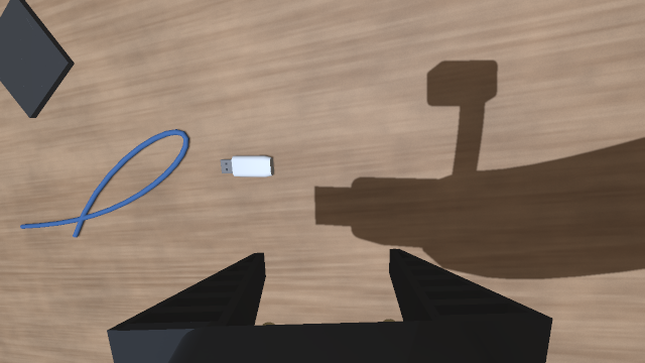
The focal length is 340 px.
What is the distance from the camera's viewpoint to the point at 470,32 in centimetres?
23.3

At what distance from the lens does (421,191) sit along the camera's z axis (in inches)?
10.48

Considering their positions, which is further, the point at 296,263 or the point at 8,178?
the point at 8,178

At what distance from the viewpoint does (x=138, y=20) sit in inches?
11.75

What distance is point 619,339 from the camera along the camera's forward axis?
252mm

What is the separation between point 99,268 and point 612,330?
478mm

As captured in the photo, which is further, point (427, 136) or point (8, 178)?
point (8, 178)

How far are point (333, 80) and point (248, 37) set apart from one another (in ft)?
0.26

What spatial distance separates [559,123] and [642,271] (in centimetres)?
11.9

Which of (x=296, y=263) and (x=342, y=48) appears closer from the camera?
(x=342, y=48)

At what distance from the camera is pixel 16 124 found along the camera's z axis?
36.5cm

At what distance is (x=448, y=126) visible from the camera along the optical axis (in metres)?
0.25

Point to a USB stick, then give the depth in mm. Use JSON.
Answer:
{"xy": [248, 165], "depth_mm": 292}

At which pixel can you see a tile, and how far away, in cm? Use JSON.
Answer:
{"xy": [29, 57], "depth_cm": 33.2}

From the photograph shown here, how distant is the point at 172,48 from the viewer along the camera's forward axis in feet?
0.97

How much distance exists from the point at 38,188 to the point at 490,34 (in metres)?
0.46

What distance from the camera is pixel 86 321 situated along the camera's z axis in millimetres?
406

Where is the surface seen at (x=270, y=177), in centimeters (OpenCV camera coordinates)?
(-4.5, -0.3, 29.8)

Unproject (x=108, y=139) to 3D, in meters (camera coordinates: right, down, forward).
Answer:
(-0.210, -0.041, 0.336)
